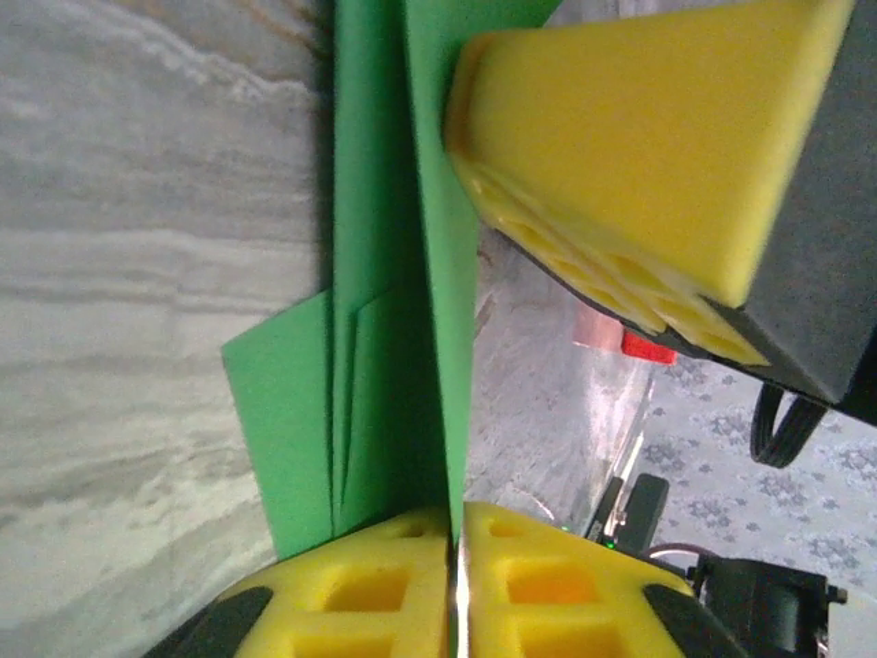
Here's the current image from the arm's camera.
Quick one: fingertip distance to the green paper at [276, 362]? A rough figure will do.
=> 5 cm away.
